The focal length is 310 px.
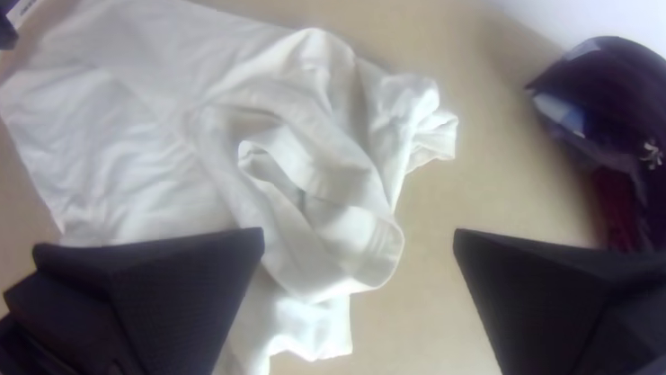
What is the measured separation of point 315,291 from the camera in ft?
0.580

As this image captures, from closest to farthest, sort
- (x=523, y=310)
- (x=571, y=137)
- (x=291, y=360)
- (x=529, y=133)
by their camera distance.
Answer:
(x=523, y=310)
(x=291, y=360)
(x=571, y=137)
(x=529, y=133)

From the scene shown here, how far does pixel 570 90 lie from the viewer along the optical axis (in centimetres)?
20.3

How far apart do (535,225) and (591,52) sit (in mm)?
178

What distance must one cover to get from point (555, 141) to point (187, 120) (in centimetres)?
35.5

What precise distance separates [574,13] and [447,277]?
49.1 cm

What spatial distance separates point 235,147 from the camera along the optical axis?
23.5cm

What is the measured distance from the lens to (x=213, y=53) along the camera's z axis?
0.901ft

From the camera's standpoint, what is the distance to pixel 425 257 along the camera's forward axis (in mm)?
212

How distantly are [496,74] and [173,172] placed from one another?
33.1 centimetres

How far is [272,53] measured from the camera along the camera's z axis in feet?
0.839

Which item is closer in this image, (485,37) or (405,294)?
(405,294)

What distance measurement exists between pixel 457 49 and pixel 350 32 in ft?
0.394

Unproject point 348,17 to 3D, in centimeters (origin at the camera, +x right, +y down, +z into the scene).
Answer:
(1.4, -18.8, 30.5)

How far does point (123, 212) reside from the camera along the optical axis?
21.2 centimetres

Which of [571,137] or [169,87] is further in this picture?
[169,87]

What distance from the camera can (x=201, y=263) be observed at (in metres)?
0.072

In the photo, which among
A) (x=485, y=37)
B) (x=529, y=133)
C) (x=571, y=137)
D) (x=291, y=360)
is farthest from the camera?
(x=485, y=37)

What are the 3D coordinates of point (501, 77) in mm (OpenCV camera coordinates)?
(180, -115, 280)

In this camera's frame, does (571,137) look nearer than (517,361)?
No

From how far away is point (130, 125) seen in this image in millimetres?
244

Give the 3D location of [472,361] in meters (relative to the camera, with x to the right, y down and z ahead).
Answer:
(0.097, 0.130, 0.183)

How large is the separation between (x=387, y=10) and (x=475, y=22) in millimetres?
114
